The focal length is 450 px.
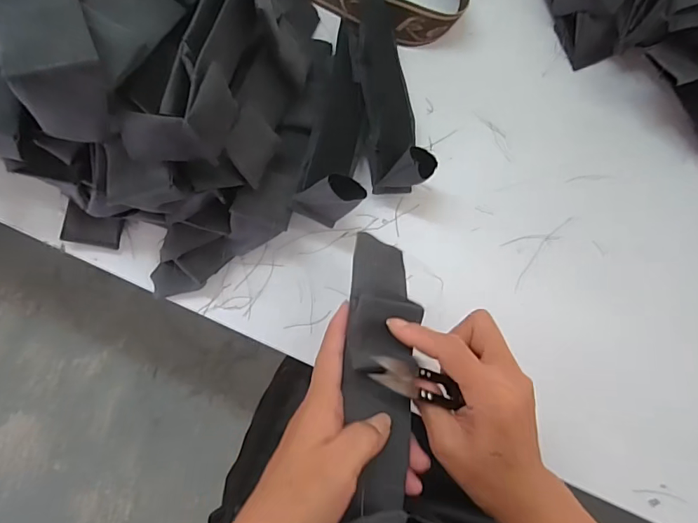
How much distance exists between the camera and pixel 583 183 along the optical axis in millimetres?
442

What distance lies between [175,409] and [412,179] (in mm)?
1032

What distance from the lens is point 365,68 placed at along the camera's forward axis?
0.391 m

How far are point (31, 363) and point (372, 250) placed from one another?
3.945ft

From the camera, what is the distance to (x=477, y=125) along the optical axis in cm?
44.0

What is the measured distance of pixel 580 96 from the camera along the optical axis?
0.451m

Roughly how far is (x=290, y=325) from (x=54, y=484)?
1.135m

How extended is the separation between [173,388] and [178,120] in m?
1.036

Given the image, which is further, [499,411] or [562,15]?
[562,15]

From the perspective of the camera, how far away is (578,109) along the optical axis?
1.473ft

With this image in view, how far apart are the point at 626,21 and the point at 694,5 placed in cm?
5.1

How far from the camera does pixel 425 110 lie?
0.434m

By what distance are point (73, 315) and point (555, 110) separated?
118.2cm

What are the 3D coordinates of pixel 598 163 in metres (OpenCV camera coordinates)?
(0.245, -0.096, 0.442)

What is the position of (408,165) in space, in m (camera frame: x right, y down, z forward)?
(0.049, -0.079, 0.370)

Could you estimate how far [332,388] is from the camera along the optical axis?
254 millimetres

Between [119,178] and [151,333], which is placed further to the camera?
[151,333]

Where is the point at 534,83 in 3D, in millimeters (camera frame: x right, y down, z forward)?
(186, -178, 451)

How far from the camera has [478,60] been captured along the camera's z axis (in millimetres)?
452

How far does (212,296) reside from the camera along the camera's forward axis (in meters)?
0.401

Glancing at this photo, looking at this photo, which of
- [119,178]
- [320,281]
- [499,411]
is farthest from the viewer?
[320,281]

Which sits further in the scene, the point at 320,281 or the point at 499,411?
the point at 320,281

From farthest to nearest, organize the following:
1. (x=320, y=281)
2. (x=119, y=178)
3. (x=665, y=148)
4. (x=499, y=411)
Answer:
1. (x=665, y=148)
2. (x=320, y=281)
3. (x=119, y=178)
4. (x=499, y=411)
